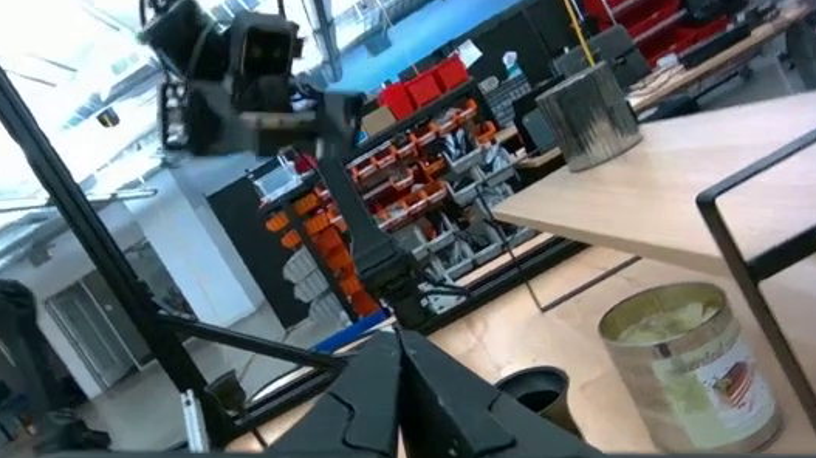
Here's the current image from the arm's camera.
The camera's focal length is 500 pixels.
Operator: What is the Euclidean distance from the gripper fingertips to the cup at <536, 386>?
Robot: about 0.092 metres
